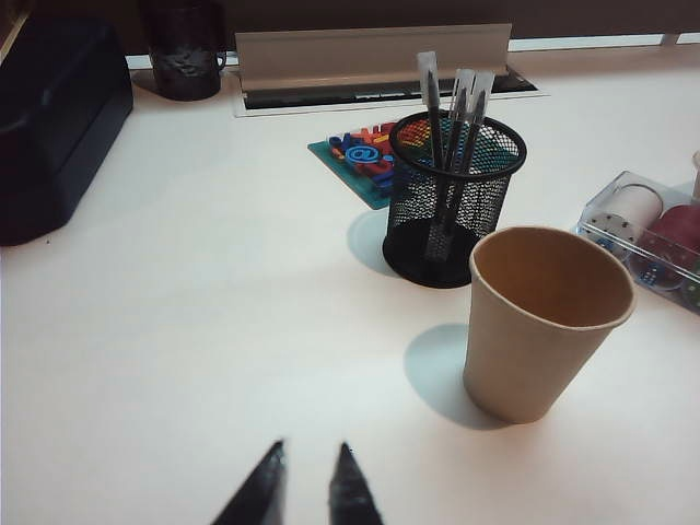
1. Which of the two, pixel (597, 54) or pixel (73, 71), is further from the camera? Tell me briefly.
Pixel (597, 54) is the farther one.
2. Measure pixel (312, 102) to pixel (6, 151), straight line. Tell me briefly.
About 33.7 centimetres apart.
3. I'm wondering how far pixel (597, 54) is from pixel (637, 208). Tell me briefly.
They're about 49.6 centimetres apart.
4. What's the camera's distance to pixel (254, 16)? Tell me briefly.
62.2 centimetres or so.
